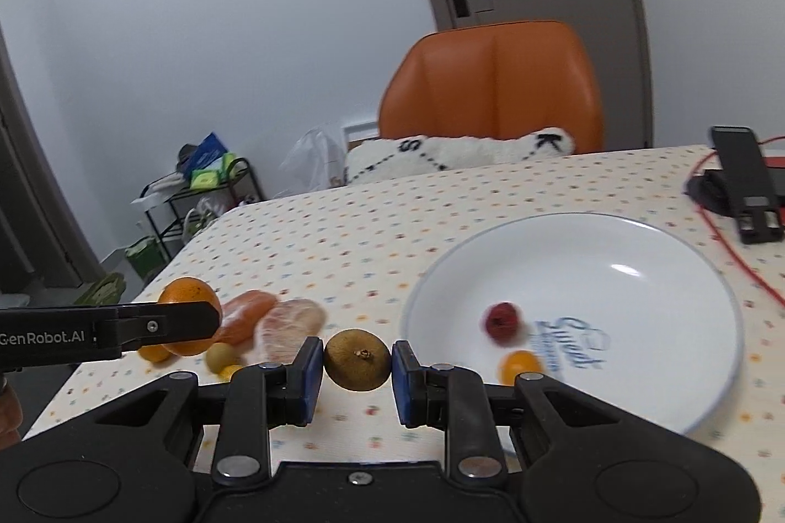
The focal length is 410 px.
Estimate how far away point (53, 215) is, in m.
2.226
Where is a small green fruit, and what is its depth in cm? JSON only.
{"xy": [222, 355], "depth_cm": 29.6}
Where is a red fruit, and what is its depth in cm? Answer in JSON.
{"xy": [503, 321], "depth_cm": 24.2}
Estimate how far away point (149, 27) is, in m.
1.669
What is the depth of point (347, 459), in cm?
21.5
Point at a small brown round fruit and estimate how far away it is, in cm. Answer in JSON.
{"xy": [357, 358], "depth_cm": 13.1}
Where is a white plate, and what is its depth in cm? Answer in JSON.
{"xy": [652, 272], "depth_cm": 23.4}
